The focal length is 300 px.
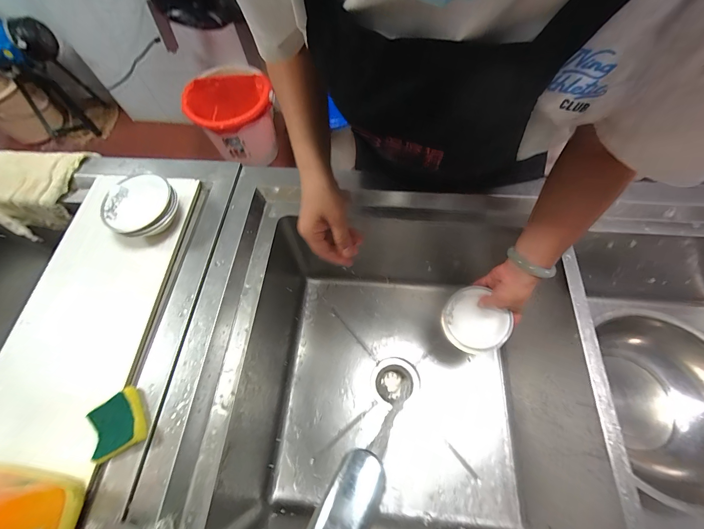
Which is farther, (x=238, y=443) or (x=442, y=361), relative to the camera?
(x=442, y=361)

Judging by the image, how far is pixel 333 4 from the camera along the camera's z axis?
0.235 metres

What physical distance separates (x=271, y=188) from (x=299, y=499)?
61.3 cm

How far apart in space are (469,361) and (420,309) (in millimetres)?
162

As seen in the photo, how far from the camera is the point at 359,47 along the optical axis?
254mm

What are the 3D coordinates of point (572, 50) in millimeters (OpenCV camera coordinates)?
(138, -134, 190)

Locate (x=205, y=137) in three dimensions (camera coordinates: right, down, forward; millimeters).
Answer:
(-928, -801, 1926)

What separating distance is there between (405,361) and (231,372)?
409mm

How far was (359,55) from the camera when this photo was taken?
0.261m

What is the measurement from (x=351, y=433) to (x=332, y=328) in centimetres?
23.4

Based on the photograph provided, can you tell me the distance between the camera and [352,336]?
753 millimetres

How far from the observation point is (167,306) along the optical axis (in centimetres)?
47.3

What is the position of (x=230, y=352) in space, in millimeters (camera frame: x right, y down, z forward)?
(-185, 133, 464)

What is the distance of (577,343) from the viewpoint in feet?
1.498

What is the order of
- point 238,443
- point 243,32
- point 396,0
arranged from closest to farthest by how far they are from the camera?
point 396,0 → point 238,443 → point 243,32

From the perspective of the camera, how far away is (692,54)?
0.176 m

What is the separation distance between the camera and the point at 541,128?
244 millimetres

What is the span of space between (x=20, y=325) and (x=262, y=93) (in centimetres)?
127.1

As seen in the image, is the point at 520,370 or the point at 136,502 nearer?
the point at 136,502

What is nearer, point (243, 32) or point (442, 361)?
point (442, 361)

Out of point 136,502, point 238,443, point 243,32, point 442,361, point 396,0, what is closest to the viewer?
point 396,0

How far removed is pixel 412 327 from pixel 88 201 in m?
0.729

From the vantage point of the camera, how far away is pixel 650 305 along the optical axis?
0.821 metres
